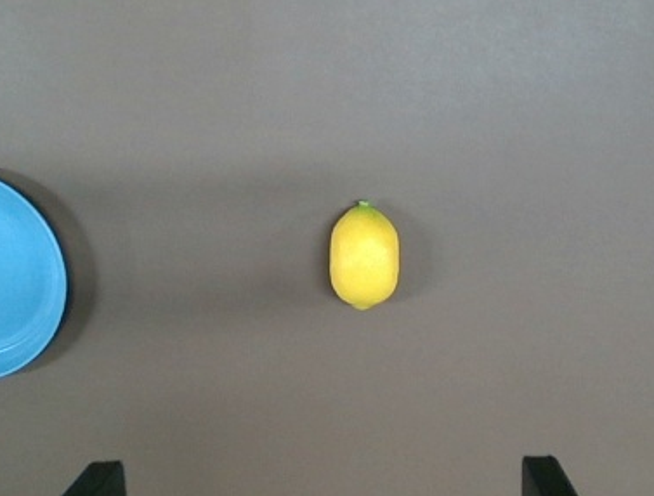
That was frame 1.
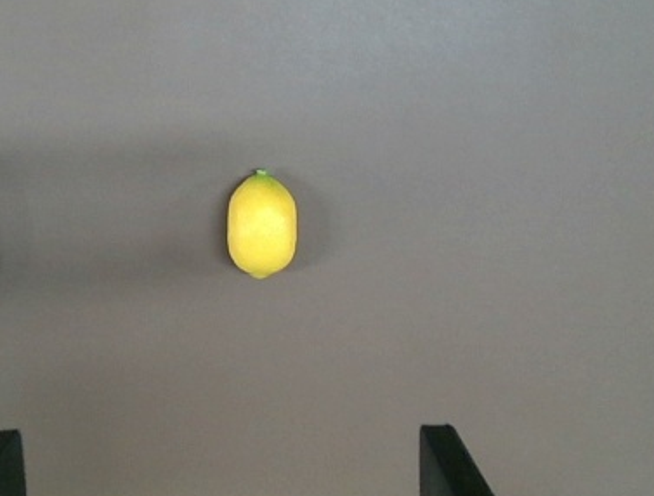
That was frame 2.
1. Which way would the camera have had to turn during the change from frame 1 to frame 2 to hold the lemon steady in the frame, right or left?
left
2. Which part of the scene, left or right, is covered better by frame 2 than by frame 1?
right
